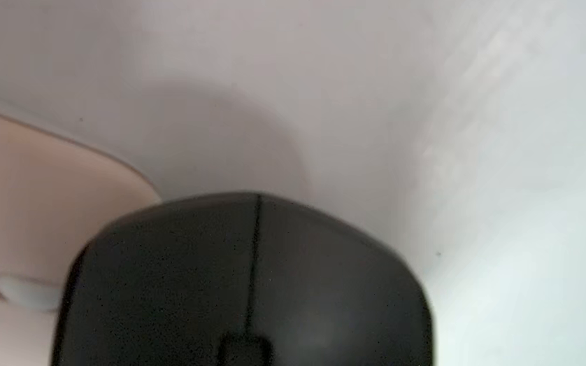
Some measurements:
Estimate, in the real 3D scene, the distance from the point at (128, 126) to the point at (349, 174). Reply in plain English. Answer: The estimated distance from the point at (349, 174) to the point at (128, 126) is 1.9 inches.
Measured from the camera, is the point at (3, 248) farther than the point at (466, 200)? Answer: no
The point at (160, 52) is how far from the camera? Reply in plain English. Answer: The camera sees the point at (160, 52) at a depth of 3.5 inches.
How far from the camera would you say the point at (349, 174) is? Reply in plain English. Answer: The point at (349, 174) lies at roughly 4.0 inches from the camera.
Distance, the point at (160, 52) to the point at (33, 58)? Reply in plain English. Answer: The point at (33, 58) lies at a distance from the point at (160, 52) of about 1.1 inches.
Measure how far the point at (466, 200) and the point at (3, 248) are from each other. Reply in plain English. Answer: The Euclidean distance from the point at (466, 200) to the point at (3, 248) measures 3.6 inches.
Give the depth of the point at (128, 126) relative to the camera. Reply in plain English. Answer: From where the picture was taken, the point at (128, 126) is about 3.8 inches away.
